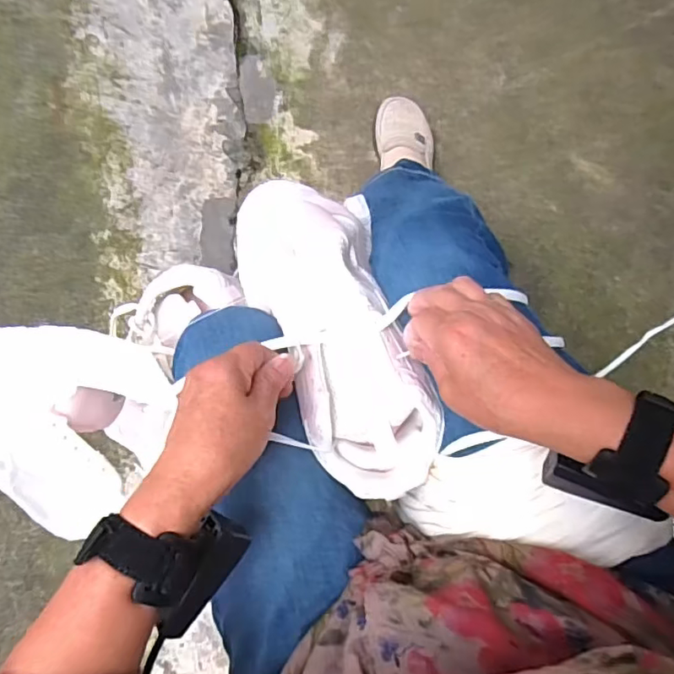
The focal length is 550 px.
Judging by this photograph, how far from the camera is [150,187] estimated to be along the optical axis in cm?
90.0

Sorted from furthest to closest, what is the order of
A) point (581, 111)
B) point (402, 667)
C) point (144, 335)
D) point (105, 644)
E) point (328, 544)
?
point (581, 111)
point (144, 335)
point (328, 544)
point (402, 667)
point (105, 644)

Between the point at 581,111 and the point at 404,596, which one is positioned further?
the point at 581,111

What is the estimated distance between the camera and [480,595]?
12.34 inches

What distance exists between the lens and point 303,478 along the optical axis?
41.8 centimetres

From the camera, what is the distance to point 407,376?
40.9 cm

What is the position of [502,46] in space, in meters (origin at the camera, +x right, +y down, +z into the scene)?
(0.265, -0.467, 0.886)

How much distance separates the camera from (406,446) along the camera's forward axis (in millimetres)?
443

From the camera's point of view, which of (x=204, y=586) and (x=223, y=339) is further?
(x=223, y=339)

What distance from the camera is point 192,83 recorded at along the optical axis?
90.4cm

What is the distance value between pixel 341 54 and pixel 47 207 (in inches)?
21.52

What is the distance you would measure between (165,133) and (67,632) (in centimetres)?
81.6

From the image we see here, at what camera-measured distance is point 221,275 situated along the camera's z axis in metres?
0.589

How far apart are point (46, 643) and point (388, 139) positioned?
2.413 ft

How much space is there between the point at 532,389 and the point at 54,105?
0.942 meters

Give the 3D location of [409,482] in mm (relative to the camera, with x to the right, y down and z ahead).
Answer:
(56, 112, 426)

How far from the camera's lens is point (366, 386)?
416mm

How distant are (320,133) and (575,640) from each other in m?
0.786

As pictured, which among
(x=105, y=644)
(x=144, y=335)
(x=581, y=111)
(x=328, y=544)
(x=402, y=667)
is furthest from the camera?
(x=581, y=111)

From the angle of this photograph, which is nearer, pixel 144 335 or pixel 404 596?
pixel 404 596

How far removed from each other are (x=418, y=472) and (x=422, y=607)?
0.128 meters

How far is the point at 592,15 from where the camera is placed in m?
0.887

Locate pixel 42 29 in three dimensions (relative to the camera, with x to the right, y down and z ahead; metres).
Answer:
(-0.503, -0.524, 0.943)
